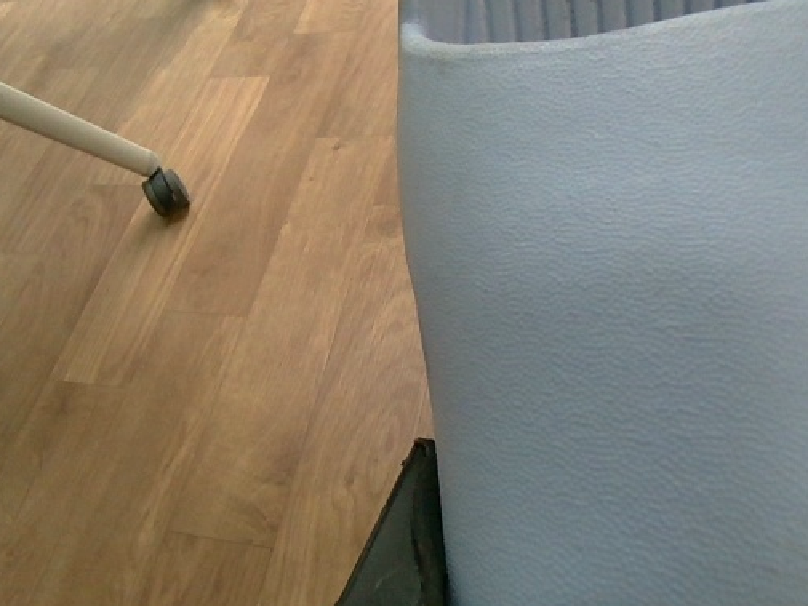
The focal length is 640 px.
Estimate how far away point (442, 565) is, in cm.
7.0
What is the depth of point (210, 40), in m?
1.077
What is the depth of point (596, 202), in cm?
6.2
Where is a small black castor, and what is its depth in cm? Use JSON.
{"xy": [165, 192], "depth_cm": 80.2}
